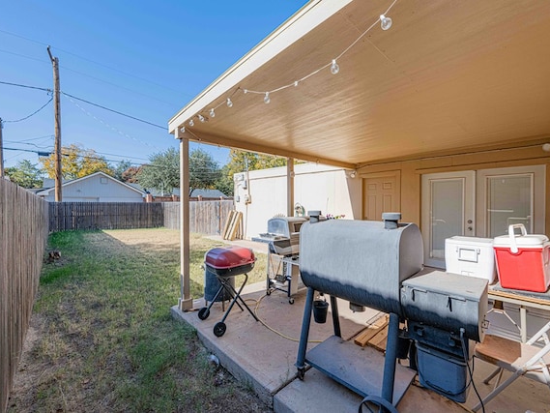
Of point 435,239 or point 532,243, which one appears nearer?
point 532,243

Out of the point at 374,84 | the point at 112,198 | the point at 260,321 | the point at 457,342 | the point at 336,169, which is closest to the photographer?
the point at 457,342

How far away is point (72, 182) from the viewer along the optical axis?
816 inches

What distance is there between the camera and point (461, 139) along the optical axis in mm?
4653

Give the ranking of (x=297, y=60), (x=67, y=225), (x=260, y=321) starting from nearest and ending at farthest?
1. (x=297, y=60)
2. (x=260, y=321)
3. (x=67, y=225)

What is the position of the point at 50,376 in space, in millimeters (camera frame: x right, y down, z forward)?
(-2014, 1525, 2255)

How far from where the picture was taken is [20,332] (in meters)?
2.48

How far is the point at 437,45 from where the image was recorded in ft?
6.17

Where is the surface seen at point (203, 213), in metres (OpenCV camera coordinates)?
(-3.65, 0.34, 13.08)

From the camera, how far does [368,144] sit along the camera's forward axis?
4.94m

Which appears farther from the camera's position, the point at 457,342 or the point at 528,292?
the point at 528,292

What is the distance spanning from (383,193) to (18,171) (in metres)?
39.7

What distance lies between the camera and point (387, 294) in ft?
5.41

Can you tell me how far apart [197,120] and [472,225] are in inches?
217

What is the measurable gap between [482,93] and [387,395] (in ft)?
9.40

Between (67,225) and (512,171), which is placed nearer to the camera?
(512,171)

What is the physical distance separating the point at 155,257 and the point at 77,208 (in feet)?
31.4

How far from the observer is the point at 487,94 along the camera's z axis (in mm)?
2715

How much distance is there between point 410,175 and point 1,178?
673cm

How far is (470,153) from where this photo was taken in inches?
210

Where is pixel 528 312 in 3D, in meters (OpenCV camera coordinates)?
(3.10, 1.31, 3.35)

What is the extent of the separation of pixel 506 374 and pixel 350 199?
5.19 m

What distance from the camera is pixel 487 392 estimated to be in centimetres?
211
